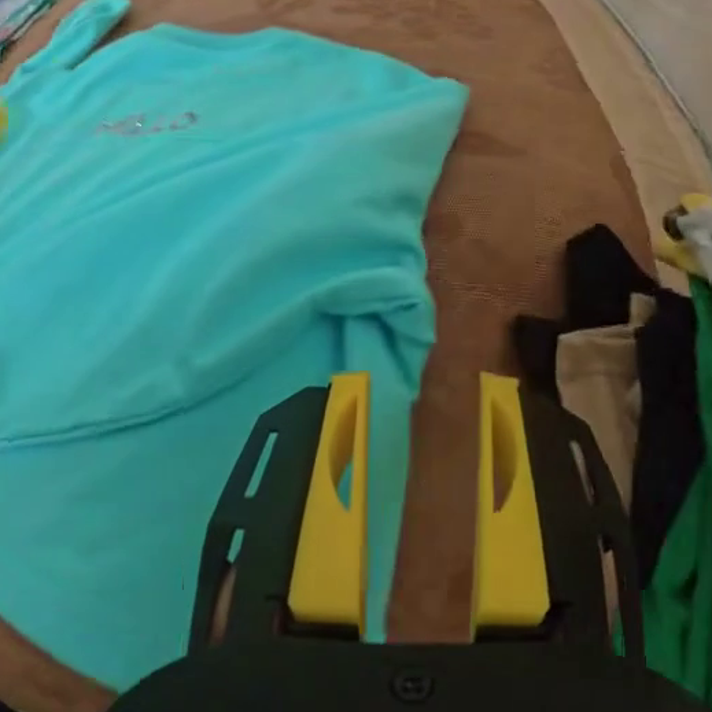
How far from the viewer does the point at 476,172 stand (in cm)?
27.8

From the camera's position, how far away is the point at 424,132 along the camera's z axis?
0.266 metres

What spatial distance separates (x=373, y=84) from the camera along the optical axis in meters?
0.299

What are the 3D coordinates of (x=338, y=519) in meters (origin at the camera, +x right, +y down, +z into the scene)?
(-0.004, 0.032, 0.073)

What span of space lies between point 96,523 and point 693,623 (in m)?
0.329

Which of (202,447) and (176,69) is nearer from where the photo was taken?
(202,447)

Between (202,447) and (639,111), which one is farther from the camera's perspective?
(639,111)

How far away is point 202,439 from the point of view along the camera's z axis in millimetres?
207

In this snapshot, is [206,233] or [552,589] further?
[206,233]

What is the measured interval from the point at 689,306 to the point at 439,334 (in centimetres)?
15.7

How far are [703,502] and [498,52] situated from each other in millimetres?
475

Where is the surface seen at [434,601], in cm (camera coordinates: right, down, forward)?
(4.0, 13.3, 18.1)

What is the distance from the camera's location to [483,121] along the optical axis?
0.300m

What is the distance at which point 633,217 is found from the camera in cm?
26.7

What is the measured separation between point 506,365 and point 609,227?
163 millimetres

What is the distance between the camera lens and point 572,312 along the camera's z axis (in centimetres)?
22.9

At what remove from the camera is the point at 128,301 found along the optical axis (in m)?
0.232

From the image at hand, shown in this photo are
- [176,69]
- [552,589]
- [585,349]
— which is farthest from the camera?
[176,69]

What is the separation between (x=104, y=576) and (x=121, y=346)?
0.457 ft

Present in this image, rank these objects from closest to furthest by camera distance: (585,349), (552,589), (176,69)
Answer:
(552,589)
(585,349)
(176,69)

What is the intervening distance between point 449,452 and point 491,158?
0.782 ft

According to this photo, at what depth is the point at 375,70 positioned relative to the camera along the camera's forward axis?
30.5cm

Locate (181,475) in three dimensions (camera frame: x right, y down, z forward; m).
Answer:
(-0.101, 0.066, 0.203)
